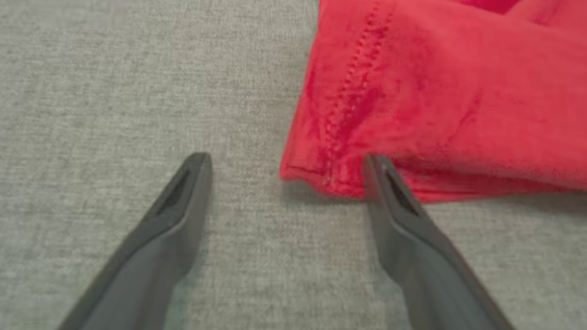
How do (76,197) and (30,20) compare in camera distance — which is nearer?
(76,197)

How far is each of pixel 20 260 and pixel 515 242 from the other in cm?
12.8

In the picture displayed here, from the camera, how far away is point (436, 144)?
100mm

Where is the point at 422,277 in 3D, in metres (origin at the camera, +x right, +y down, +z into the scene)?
(0.025, 0.022, 0.074)

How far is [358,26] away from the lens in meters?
0.102

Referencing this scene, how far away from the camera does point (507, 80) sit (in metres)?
0.104

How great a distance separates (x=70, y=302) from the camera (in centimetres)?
8.5

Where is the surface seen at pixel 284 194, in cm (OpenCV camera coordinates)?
(-0.2, 0.8, 10.7)

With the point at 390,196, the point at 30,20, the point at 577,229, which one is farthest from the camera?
the point at 30,20

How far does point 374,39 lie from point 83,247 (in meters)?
0.093

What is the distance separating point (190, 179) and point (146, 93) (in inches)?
1.86

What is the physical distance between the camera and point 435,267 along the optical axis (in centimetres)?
7.4

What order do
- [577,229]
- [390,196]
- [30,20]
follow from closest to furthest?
1. [390,196]
2. [577,229]
3. [30,20]

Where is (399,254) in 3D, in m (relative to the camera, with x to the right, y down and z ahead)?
(0.023, 0.019, 0.082)

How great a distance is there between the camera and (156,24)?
0.141 m

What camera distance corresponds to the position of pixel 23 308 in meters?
0.083

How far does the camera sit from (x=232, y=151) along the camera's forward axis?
0.112 meters

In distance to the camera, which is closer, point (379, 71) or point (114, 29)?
point (379, 71)

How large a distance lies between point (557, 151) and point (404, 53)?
4.7 cm

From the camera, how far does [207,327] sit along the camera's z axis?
8.7 centimetres

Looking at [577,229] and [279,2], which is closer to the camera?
[577,229]

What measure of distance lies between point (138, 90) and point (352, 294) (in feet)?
0.297

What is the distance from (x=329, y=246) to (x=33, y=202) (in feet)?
0.259
